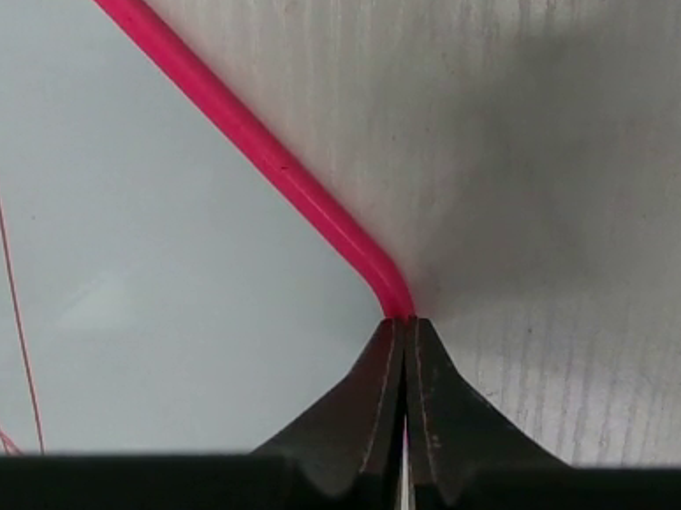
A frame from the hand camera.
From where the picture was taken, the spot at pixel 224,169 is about 154 millimeters away.
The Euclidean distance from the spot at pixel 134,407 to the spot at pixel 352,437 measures 132 millimeters.
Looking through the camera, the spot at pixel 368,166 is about 141 millimeters away.
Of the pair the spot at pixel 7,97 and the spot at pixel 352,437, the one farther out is the spot at pixel 7,97.
